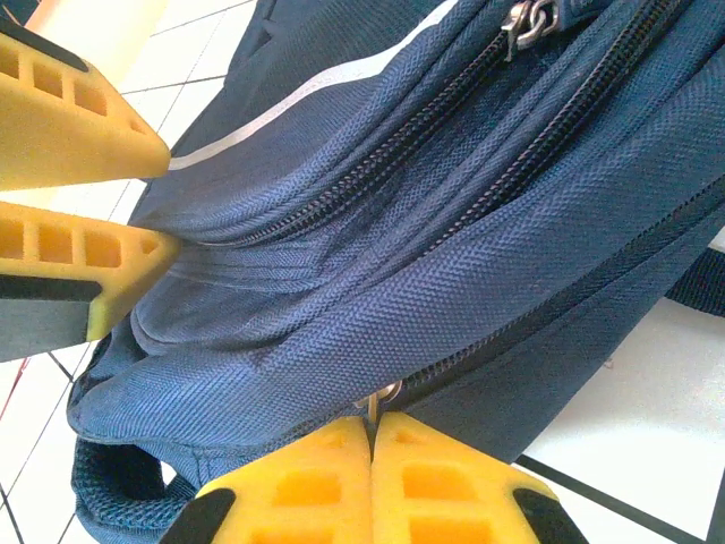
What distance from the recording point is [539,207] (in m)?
0.076

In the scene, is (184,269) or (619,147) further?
(184,269)

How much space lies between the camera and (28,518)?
314 millimetres

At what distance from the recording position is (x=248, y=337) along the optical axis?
99 millimetres

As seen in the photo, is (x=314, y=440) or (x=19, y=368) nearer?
(x=314, y=440)

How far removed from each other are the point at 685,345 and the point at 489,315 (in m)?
0.100

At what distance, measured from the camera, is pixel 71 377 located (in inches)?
14.18

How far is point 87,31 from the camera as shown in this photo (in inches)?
24.98

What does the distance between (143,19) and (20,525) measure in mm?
685

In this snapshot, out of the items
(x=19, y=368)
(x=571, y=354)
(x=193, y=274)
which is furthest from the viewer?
(x=19, y=368)

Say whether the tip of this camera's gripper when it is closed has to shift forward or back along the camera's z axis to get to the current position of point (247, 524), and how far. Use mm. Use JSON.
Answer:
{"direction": "back", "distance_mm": 36}

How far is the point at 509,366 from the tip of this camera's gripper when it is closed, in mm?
40

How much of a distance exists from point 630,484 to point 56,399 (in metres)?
0.404

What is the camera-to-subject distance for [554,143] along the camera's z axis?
0.266 ft

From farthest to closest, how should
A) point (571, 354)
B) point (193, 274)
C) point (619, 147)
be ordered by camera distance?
1. point (193, 274)
2. point (571, 354)
3. point (619, 147)

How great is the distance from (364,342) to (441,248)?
0.071 feet

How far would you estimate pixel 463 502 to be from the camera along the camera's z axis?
0.061m

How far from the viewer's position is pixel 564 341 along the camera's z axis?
110 mm

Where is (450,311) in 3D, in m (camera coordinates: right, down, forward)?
(0.015, 0.006, 0.078)

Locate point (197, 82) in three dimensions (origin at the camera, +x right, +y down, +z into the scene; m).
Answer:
(-0.169, -0.200, 0.457)

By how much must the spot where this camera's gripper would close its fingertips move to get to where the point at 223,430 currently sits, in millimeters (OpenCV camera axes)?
(-32, -1, 3)

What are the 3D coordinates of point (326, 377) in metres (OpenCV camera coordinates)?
(-0.007, 0.019, 0.084)

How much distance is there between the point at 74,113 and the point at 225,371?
0.324 feet

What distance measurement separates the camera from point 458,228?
0.084m

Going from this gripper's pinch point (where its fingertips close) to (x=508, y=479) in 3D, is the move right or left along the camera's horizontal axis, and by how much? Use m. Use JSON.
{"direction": "right", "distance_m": 0.019}

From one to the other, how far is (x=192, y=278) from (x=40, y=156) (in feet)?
0.216

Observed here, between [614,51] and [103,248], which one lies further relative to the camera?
[103,248]
